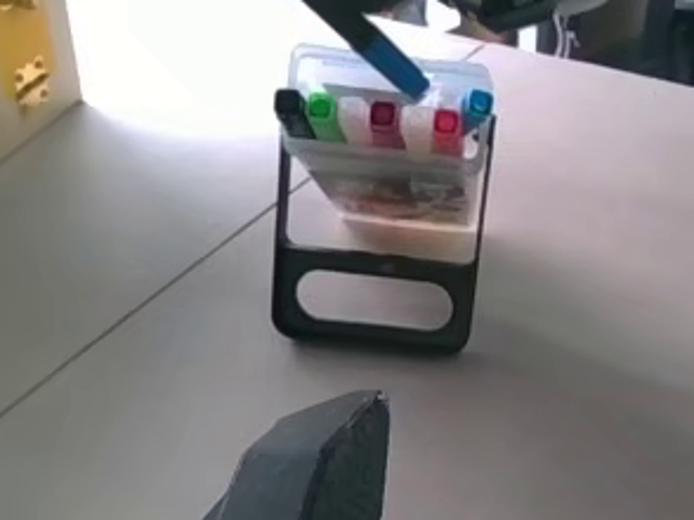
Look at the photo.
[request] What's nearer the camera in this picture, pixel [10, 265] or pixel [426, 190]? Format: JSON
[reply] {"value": "pixel [426, 190]"}
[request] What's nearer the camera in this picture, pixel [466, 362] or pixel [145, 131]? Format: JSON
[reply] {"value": "pixel [466, 362]"}
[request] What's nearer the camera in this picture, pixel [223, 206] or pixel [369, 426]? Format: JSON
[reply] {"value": "pixel [369, 426]"}
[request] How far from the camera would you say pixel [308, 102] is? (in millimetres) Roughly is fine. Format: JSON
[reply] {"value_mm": 315}
